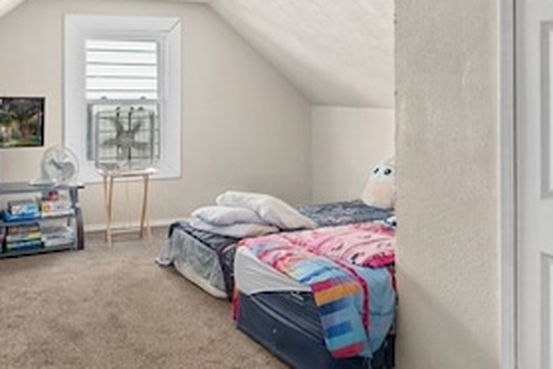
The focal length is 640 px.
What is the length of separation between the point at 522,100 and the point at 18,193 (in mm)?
4370

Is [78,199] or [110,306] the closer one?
[110,306]

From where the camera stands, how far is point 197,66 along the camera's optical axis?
6.21m

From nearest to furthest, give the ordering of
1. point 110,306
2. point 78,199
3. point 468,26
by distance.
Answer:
point 468,26 → point 110,306 → point 78,199

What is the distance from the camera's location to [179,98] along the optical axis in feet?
20.3

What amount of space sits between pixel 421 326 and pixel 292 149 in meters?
4.25

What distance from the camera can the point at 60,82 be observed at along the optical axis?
5.71m

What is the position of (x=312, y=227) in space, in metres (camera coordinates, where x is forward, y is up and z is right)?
(4.37, -0.28, 0.23)

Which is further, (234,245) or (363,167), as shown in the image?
(363,167)

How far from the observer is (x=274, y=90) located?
6.66 metres

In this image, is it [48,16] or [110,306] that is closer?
[110,306]

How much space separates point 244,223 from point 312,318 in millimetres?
1484

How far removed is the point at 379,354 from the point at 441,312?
1.30 feet

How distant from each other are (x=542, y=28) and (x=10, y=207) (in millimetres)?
4405

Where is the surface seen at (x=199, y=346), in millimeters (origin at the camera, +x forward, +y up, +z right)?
(3287, -804, -395)

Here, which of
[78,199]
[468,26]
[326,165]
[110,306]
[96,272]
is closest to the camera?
[468,26]

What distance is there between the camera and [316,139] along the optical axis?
6.84 meters

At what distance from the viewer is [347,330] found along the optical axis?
2721mm

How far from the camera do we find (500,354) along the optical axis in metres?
2.31

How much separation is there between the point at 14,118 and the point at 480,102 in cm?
419

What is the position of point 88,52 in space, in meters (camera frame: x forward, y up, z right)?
(5.82, 1.24, -1.77)

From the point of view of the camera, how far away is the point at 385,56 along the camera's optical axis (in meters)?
4.65

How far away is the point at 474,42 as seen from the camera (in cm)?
231
